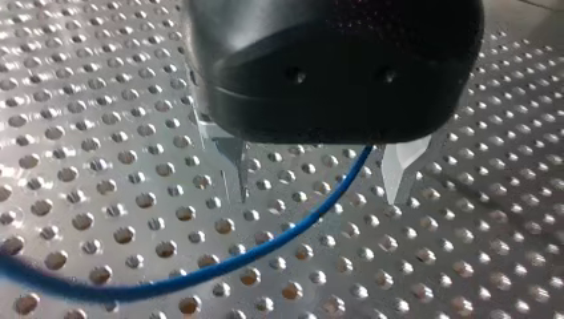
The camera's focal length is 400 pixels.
Query: How far from the camera would you say the spot at (443, 215) is?
Options: 78.3cm | 41.7cm | 22.2cm | 147.1cm
Result: 22.2cm
Query: Is the spot at (31, 286) further back in the scene than the spot at (479, 298)?
Options: Yes | No
Result: No
Query: Check whether the spot at (103, 35) lies at a greater depth than the spot at (390, 213).
Options: No | Yes
Result: Yes
Query: For this image, determine the depth of the spot at (73, 174).
Options: 62.2cm | 29.0cm | 19.8cm | 42.5cm
Result: 19.8cm
